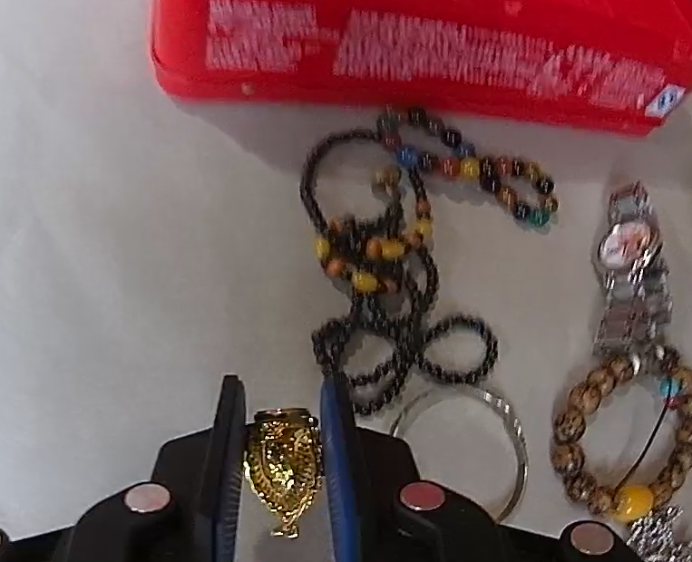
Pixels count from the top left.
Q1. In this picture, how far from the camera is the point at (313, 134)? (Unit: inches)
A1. 8 in

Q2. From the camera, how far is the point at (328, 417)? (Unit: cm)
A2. 11 cm

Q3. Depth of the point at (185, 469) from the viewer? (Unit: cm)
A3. 9 cm

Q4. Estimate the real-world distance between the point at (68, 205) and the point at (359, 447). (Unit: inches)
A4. 5 in

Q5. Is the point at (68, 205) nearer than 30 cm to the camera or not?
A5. yes

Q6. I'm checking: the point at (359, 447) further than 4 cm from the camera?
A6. yes

